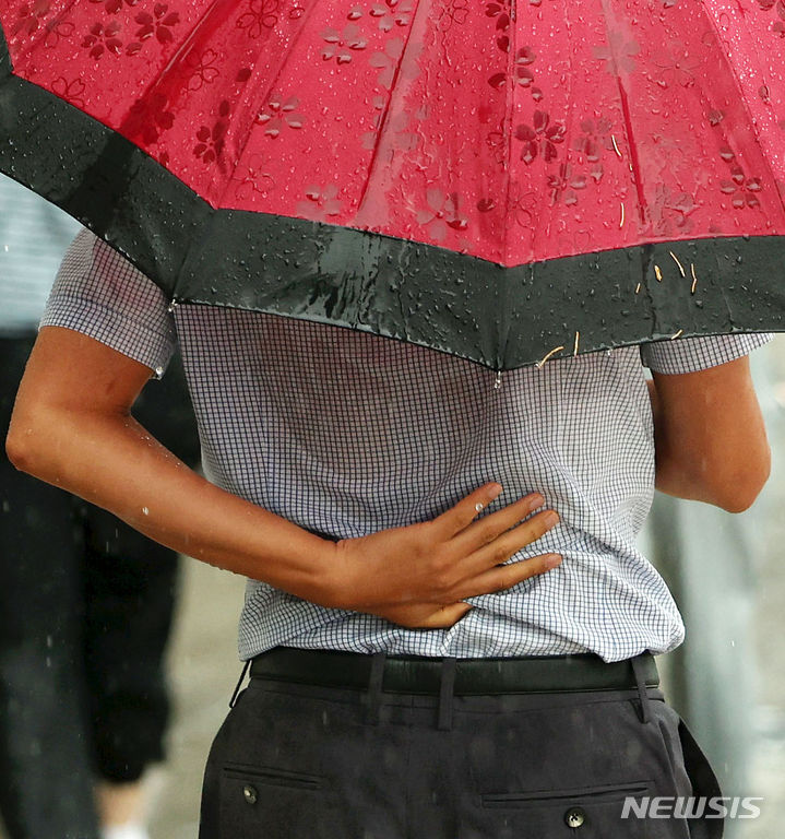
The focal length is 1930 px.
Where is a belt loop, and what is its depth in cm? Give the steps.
Pixel: (375, 688)
Opposite edges: (370, 724), (379, 652)
Span in pixels = √((379 − 370)² + (724 − 652)²) = 73 px
True span ≈ 6.0 cm
Distance from the camera = focal length × true span / span in pixels = 1930 × 6.0 / 73 = 158.6 cm
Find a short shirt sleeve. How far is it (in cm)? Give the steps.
Pixel: (111, 303)
Opposite edges: (62, 260), (170, 355)
Span in pixels = √((170 − 62)² + (355 − 260)²) = 144 px
True span ≈ 12.0 cm
Distance from the camera = focal length × true span / span in pixels = 1930 × 12.0 / 144 = 160.8 cm
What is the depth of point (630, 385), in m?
1.692
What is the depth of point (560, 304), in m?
1.409
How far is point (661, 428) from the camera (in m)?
1.785
